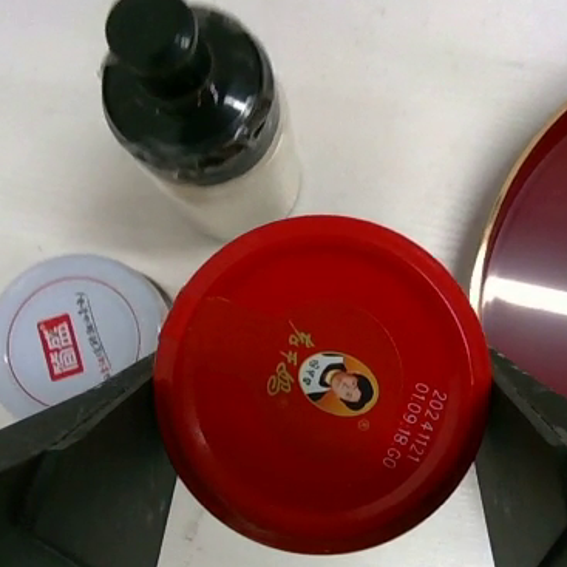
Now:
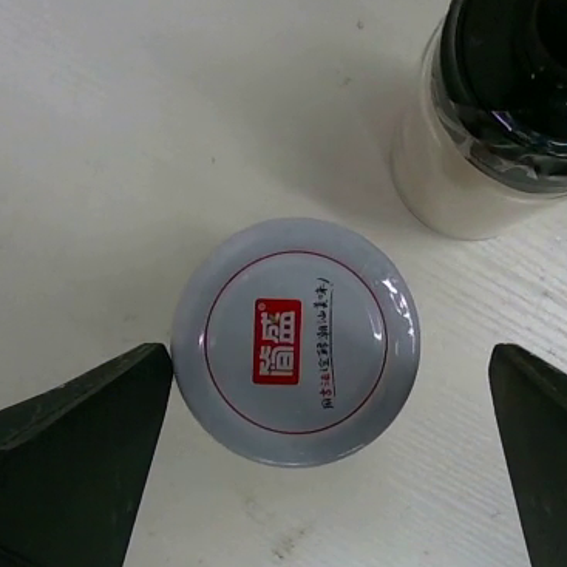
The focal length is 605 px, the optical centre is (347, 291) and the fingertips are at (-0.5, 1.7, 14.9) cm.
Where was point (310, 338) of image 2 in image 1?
[83, 336]
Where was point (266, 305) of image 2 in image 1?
[45, 324]
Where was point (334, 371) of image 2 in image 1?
[106, 353]
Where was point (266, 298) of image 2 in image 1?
[43, 320]
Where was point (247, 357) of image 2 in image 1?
[43, 364]
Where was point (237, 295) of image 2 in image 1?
[23, 325]
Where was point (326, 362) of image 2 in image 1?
[99, 349]
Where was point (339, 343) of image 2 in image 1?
[104, 333]
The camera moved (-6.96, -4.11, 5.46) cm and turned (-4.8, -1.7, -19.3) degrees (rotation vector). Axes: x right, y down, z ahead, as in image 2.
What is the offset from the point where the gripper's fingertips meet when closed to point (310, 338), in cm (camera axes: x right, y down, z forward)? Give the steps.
Match in image 1: (83, 336)
Lens distortion: small
Without the rotation = (83, 336) rotated by (4.8, 1.7, 19.3) degrees = (111, 200)
Parallax in x = 111 − 310 = -199 px
Pixels from centre = 111 − 347 = -236 px
Depth = (focal length × move right − pixels from centre × move ahead) ÷ parallax = (605 × (-6.96) − (-236) × 5.46) ÷ (-199) = (-4210.8 − (-1288.56)) ÷ (-199) = -2922.24 ÷ (-199) = 14.7 cm
Right of the camera = (x − centre x) × depth ÷ focal length = (310 − 347) × 14.7 ÷ 605 = -0.9 cm
Down from the camera = (y − centre y) × depth ÷ focal length = (338 − 291) × 14.7 ÷ 605 = 1.1 cm
From the fingertips = (right, down, depth) − fingertips = (-0.9, 1.1, 14.7) − (-0.5, 1.7, 14.9) = (-0.4, -0.6, -0.2) cm
If I closed now, would that point be between the fingertips? yes
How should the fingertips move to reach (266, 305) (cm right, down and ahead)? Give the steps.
Match in image 1: (45, 324)
Lens distortion: small
Without the rotation = (45, 324) rotated by (4.8, 1.7, 19.3) degrees = (80, 176)
Parallax in x = 80 − 266 = -186 px
Pixels from centre = 80 − 347 = -267 px
Depth = (focal length × move right − pixels from centre × move ahead) ÷ parallax = (605 × (-6.96) − (-267) × 5.46) ÷ (-186) = (-4210.8 − (-1457.82)) ÷ (-186) = -2752.98 ÷ (-186) = 14.8 cm
Right of the camera = (x − centre x) × depth ÷ focal length = (266 − 347) × 14.8 ÷ 605 = -2.0 cm
Down from the camera = (y − centre y) × depth ÷ focal length = (305 − 291) × 14.8 ÷ 605 = 0.3 cm
From the fingertips = (right, down, depth) − fingertips = (-2.0, 0.3, 14.8) − (-0.5, 1.7, 14.9) = (-1.5, -1.4, -0.1) cm
If I closed now, would that point be between the fingertips? maybe
